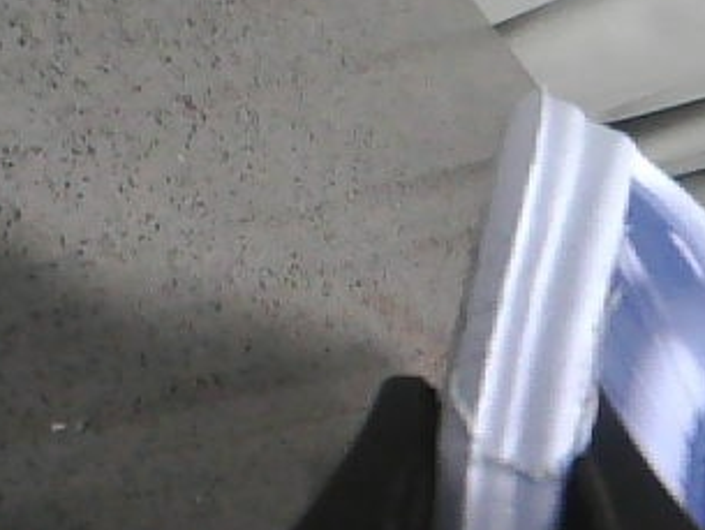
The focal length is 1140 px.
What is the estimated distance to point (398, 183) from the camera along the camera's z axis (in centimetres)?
56.2

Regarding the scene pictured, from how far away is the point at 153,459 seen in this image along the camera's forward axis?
0.350m

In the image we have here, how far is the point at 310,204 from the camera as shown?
47.2 cm

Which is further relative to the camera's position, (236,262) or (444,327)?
(444,327)

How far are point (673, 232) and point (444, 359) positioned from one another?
419 millimetres

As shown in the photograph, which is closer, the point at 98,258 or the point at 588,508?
the point at 588,508

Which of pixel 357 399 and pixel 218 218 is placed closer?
pixel 218 218

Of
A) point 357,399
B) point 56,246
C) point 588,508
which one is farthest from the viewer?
point 357,399

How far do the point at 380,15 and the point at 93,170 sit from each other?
0.900 ft

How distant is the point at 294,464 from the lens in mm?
421

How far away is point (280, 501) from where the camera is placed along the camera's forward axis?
40.7cm

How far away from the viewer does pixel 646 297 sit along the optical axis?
157mm

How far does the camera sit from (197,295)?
38.6cm

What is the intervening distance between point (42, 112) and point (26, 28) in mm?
25

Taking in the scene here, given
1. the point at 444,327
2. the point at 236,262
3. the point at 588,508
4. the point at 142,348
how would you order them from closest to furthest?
the point at 588,508 → the point at 142,348 → the point at 236,262 → the point at 444,327

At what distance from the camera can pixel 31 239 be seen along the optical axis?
0.322 metres

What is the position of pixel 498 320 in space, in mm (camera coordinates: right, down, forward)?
(12, 5, 93)

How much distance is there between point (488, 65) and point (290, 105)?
0.306 m

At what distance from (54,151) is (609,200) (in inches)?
10.30

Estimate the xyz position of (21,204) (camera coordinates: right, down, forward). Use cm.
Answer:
(-8.8, -1.7, 32.1)

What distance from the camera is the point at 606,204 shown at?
9.9cm

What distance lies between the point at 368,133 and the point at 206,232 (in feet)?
0.535

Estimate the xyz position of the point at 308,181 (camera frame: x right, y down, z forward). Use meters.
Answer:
(-0.018, -0.034, 0.476)
